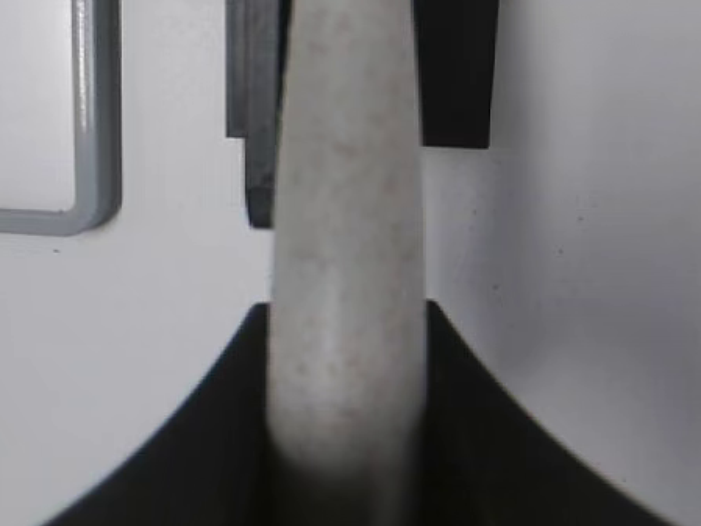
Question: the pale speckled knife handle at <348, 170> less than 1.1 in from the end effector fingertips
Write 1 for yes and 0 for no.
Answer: 0

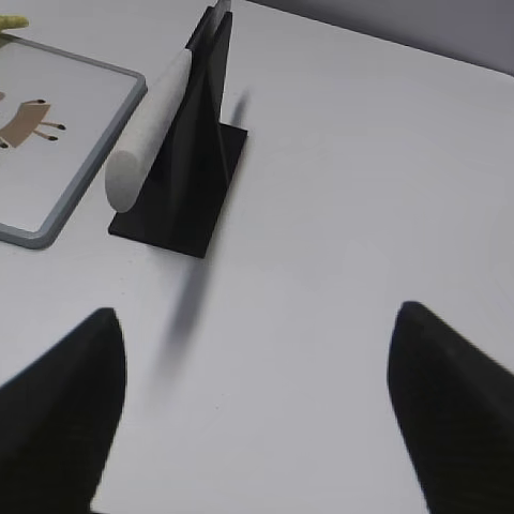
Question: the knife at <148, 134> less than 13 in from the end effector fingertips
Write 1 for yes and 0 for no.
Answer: 1

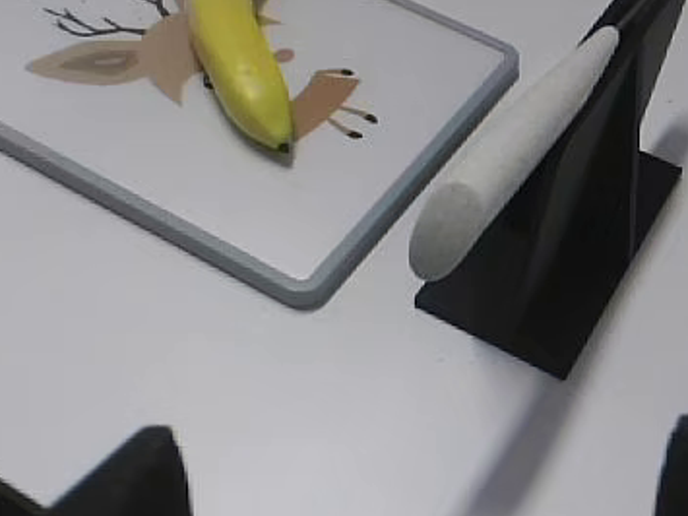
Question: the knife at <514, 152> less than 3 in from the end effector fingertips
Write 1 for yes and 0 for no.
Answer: 0

